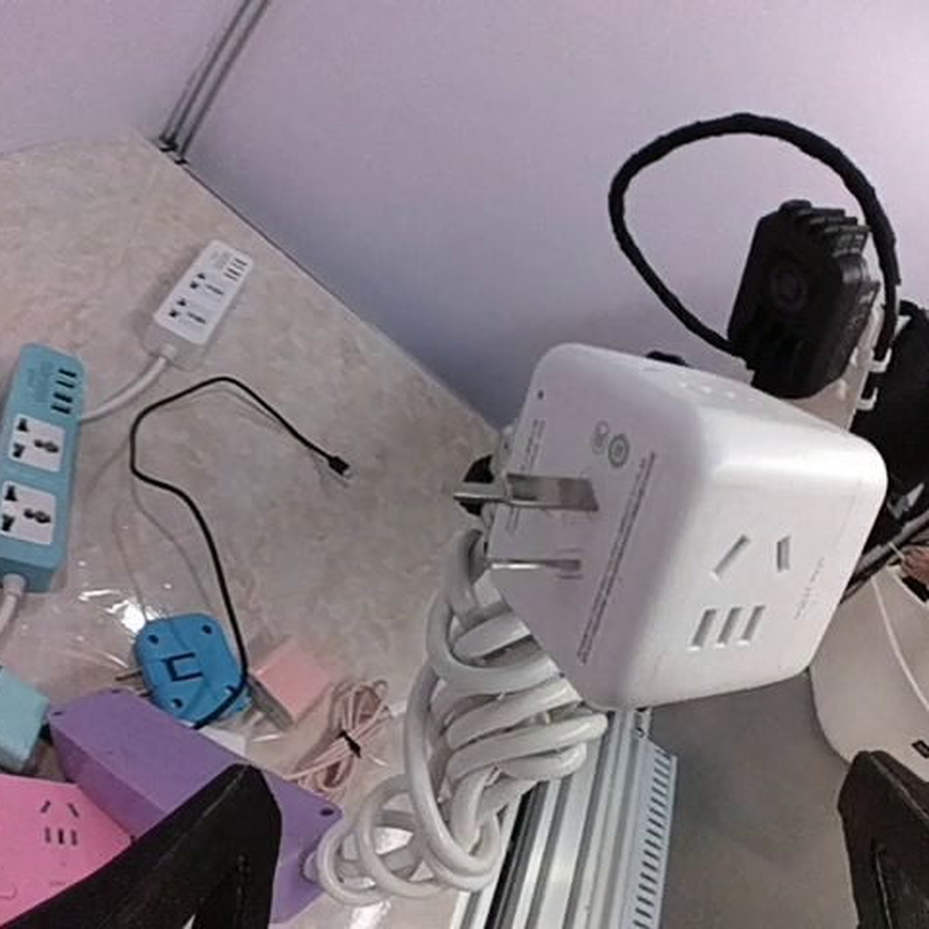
To back away from the pink adapter at 24,837, should the gripper move toward the left or right side of the image?

right

The pink adapter at 24,837 would end up on which side, left or right, if the picture were turned through 360°?

left

